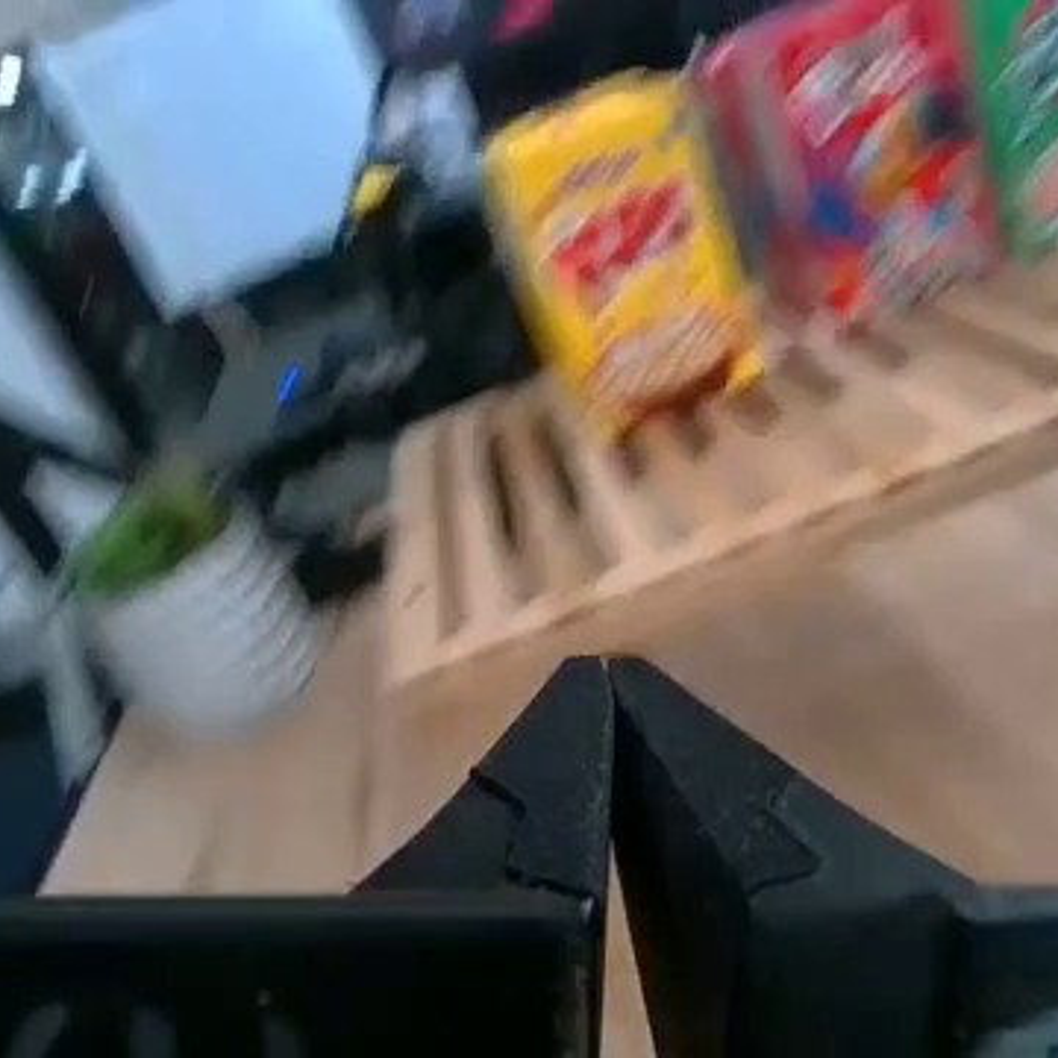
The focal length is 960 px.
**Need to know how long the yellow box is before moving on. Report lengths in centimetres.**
The longest measurement of the yellow box is around 12.5 cm.

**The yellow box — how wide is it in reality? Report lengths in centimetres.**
Edge to edge, the yellow box spans 8.6 cm.

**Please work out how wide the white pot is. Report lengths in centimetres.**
The width of the white pot is 13.7 cm.

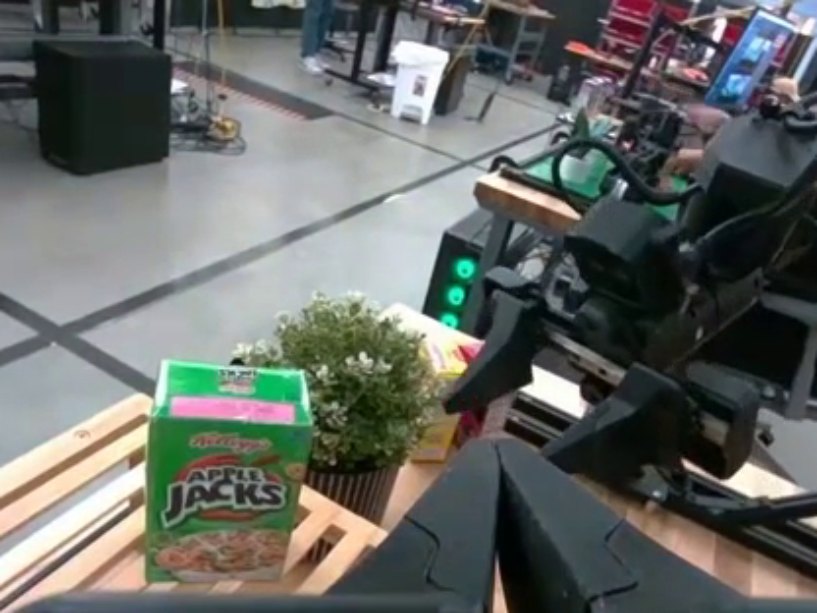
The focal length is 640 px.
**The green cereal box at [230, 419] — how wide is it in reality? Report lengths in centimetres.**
Edge to edge, the green cereal box at [230, 419] spans 6.9 cm.

